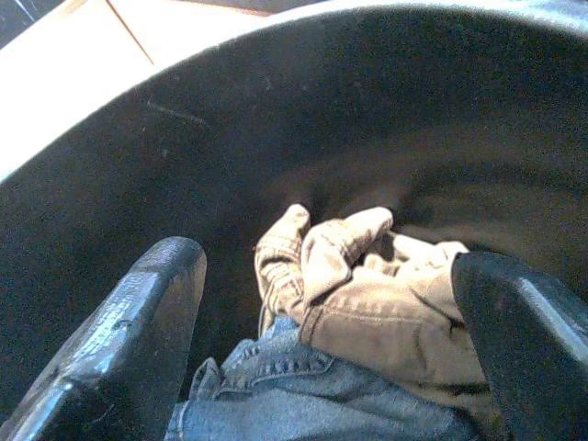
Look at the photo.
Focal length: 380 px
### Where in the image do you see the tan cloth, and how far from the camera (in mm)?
[385, 304], 192 millimetres

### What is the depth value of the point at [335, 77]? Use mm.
158 millimetres

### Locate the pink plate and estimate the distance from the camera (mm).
No pink plate visible

